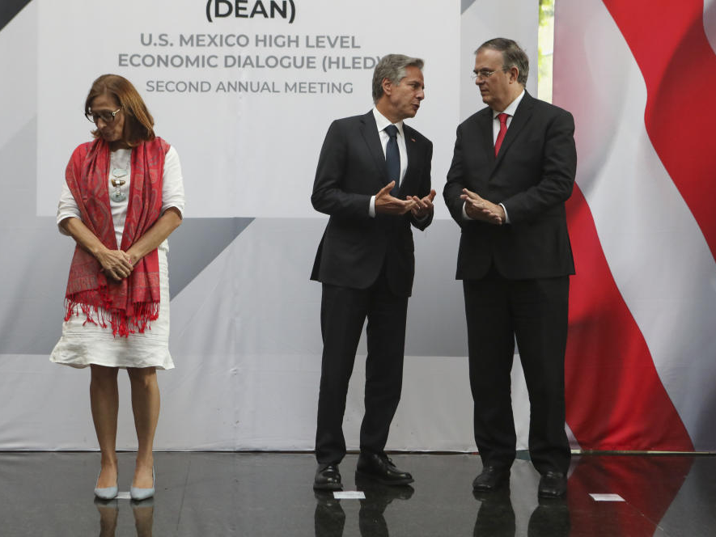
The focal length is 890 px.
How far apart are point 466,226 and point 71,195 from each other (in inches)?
61.9

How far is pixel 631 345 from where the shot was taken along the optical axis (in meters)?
4.53

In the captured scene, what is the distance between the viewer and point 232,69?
4.37 m

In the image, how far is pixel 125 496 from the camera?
3424 millimetres

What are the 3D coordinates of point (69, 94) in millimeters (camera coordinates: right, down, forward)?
(-1406, -849, 4330)

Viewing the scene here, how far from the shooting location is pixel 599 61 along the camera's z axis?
4469mm

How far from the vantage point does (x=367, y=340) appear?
12.6ft

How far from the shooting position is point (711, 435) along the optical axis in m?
4.55

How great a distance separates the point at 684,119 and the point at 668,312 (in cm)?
98

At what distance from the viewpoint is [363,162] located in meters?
3.68

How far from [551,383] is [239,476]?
1.40 meters

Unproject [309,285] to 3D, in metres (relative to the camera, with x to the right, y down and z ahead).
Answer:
(-0.24, 0.08, 4.43)

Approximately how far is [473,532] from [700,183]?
2379mm

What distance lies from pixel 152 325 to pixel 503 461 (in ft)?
5.12

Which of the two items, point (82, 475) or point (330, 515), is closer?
point (330, 515)

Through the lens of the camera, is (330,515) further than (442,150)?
No

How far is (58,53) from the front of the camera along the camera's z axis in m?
4.32

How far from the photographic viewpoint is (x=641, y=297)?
452cm

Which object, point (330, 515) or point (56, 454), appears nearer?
point (330, 515)

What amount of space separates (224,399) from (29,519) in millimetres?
1374

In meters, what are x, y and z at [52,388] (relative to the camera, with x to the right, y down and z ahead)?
(-1.49, 0.59, 4.34)
